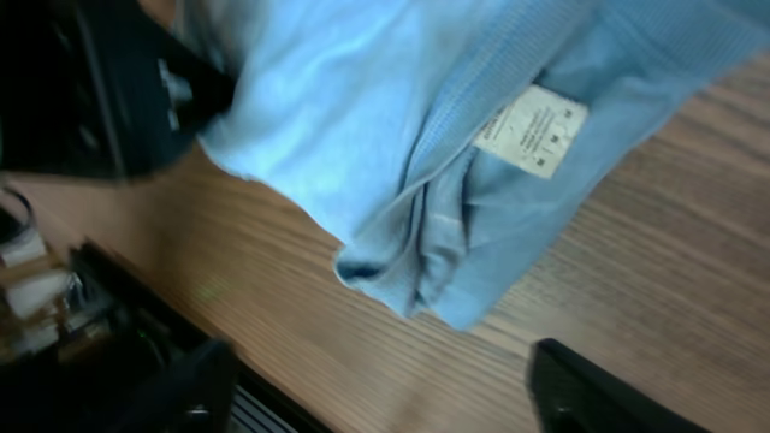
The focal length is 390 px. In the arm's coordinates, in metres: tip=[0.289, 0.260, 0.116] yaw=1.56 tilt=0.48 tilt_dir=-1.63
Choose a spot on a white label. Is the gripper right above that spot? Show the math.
White label: pixel (527, 134)
Going straight down, the gripper lands at: (473, 231)
Offset right in the image ≈ 0.017 m
Offset up in the image ≈ 0.042 m
Image right, in the arm's axes = (cos(yaw), sin(yaw)) = (cos(1.56), sin(1.56)) = (0.011, 1.000)
Image up, in the arm's axes = (-sin(yaw), cos(yaw)) = (-1.000, 0.011)
Move = offset right * image right + offset up * image up = 0.017 * (0.011, 1.000) + 0.042 * (-1.000, 0.011) = (-0.042, 0.017) m
Target = tip + move = (0.289, 0.260) + (-0.042, 0.017) = (0.247, 0.277) m
Length of the move = sqrt((-0.042)^2 + 0.017^2) = 0.045 m
Lined up (within 0.02 m)? 0.045 >= 0.02, so no
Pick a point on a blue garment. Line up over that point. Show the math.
Blue garment: pixel (378, 79)
Going straight down, the gripper lands at: (473, 231)
Offset right in the image ≈ -0.049 m
Offset up in the image ≈ 0.056 m
Image right, in the arm's axes = (cos(yaw), sin(yaw)) = (cos(1.56), sin(1.56)) = (0.011, 1.000)
Image up, in the arm's axes = (-sin(yaw), cos(yaw)) = (-1.000, 0.011)
Move = offset right * image right + offset up * image up = -0.049 * (0.011, 1.000) + 0.056 * (-1.000, 0.011) = (-0.057, -0.048) m
Target = tip + move = (0.289, 0.260) + (-0.057, -0.048) = (0.232, 0.212) m
Length of the move = sqrt((-0.057)^2 + (-0.048)^2) = 0.075 m
Lined up before moving (within 0.02 m)? 0.075 >= 0.02, so no
